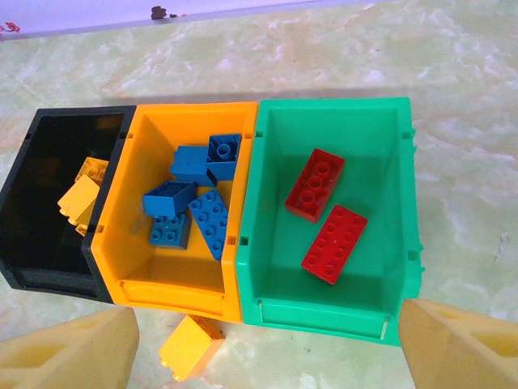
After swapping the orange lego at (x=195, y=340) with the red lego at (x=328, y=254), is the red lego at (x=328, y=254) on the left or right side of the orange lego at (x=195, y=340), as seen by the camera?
Left.
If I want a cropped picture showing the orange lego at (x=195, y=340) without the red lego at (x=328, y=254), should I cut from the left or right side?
Right.
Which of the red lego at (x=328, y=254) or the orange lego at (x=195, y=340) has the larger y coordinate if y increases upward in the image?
The red lego.
